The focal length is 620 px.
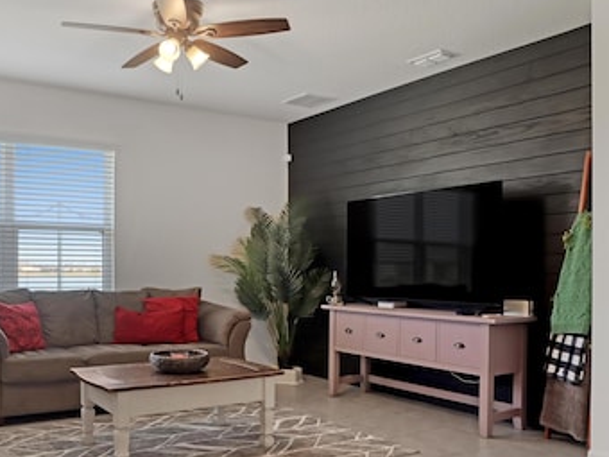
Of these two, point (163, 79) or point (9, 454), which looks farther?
point (163, 79)

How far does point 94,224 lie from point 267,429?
9.03ft

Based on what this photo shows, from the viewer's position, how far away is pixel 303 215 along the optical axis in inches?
251

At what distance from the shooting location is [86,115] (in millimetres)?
5380

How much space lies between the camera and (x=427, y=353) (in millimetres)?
4526

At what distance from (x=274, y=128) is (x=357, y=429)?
11.7 ft

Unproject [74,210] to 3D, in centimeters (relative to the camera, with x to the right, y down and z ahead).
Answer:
(-204, -16, 531)

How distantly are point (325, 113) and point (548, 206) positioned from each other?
2.55 metres

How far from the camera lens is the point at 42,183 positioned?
16.9ft

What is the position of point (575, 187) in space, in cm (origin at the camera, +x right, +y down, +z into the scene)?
(171, -25, 426)

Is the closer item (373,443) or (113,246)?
(373,443)

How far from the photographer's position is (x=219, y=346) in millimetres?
4963

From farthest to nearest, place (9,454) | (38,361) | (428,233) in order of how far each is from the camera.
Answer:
(428,233) > (38,361) > (9,454)

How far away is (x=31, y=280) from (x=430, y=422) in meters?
3.41

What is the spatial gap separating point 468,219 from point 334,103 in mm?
1994

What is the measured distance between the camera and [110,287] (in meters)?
5.51

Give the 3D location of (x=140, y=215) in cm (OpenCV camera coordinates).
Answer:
(-153, -12, 567)

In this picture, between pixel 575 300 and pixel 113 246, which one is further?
pixel 113 246

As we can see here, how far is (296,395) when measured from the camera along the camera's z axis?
5223mm

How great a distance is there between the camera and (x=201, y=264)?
19.8 feet

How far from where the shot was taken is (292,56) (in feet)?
15.1

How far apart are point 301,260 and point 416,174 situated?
1.38 meters

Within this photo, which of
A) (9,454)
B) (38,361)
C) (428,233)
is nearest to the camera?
(9,454)
